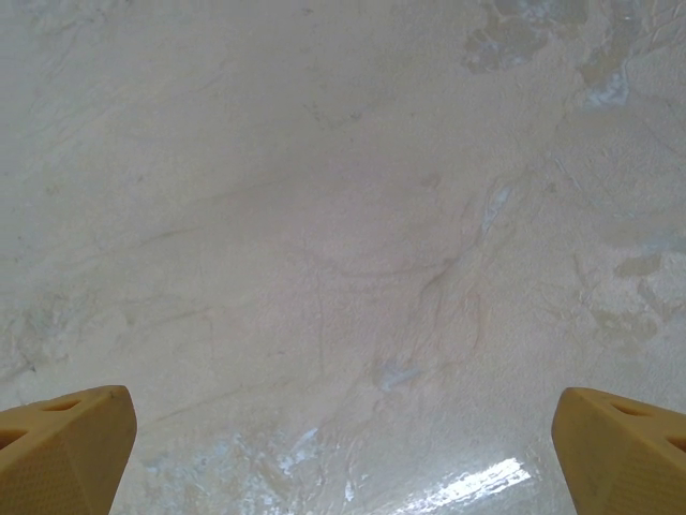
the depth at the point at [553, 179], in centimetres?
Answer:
19.1 cm
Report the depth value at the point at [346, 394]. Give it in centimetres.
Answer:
20.6 cm
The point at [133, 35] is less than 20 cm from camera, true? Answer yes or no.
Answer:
No
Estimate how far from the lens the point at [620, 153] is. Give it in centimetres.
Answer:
18.6 cm
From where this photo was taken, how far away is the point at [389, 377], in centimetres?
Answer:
20.3 cm
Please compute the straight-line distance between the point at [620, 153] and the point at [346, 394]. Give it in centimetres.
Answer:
16.7 cm
